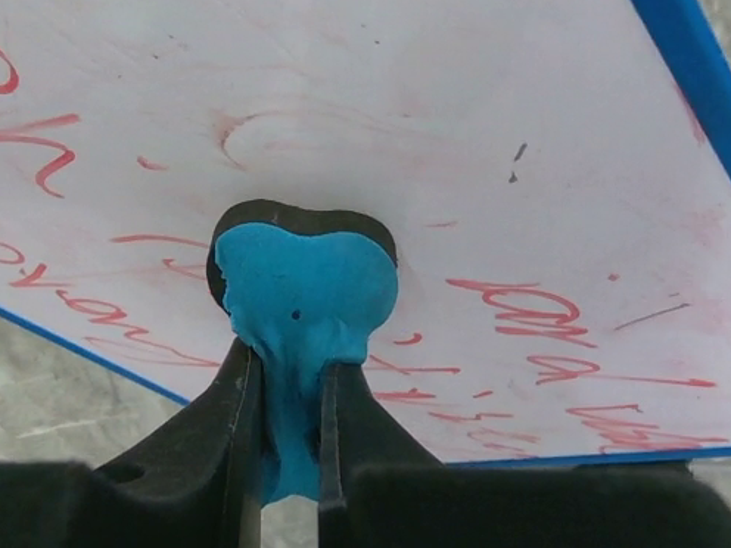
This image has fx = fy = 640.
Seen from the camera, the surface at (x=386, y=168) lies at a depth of 125 millimetres.
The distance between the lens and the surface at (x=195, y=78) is 114 millimetres.
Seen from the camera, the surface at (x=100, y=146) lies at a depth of 130 millimetres.
